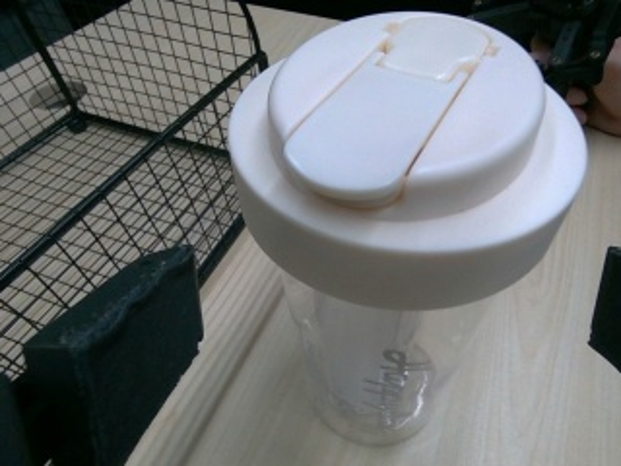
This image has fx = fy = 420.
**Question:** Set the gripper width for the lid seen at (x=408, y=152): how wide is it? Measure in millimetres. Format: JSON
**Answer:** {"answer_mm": 73}

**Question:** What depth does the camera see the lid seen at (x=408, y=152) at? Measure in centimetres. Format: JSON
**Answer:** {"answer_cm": 7.8}

